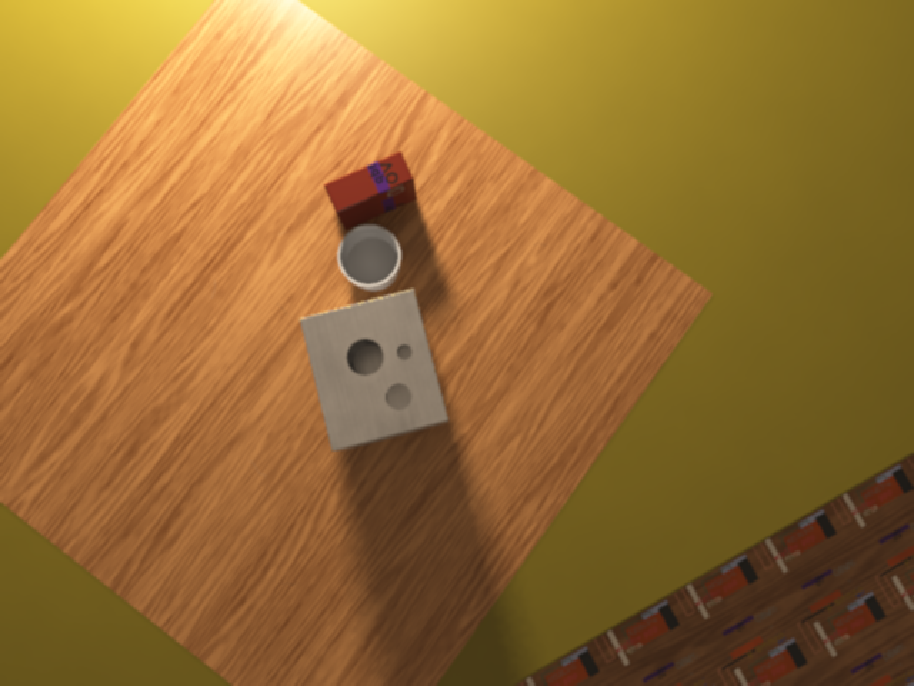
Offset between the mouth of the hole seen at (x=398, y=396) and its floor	0.6 cm
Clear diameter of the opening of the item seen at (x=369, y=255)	3.9 cm
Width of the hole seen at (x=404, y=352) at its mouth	0.9 cm
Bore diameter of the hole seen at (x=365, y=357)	2.2 cm
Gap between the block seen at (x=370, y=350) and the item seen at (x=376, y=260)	1.8 cm
